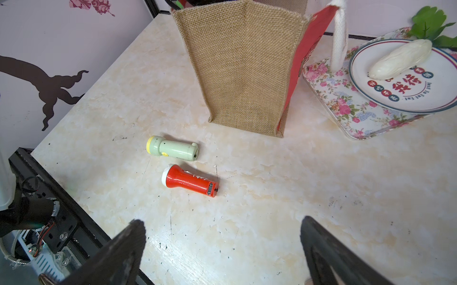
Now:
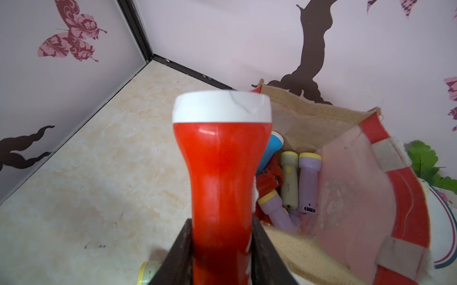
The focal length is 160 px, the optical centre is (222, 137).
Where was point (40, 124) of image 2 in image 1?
[78, 69]
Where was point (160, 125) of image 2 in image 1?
[165, 57]
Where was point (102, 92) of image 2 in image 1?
[121, 45]
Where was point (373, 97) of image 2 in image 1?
out of view
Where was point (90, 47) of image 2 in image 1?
[106, 2]
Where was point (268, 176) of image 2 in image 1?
hidden
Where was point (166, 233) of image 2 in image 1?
[170, 125]
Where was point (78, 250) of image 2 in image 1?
[108, 142]
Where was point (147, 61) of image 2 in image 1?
[154, 16]
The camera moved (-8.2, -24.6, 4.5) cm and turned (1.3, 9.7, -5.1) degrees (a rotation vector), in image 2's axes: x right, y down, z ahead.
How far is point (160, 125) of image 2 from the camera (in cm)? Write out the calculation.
Match in image 1: (165, 57)
Lens distortion: small, but non-square pixels can throw off triangulation
Depth by eye: about 50.2 cm
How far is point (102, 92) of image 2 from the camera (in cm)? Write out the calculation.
Match in image 1: (121, 45)
Lens distortion: small, but non-square pixels can throw off triangulation
Depth by eye: about 57.1 cm
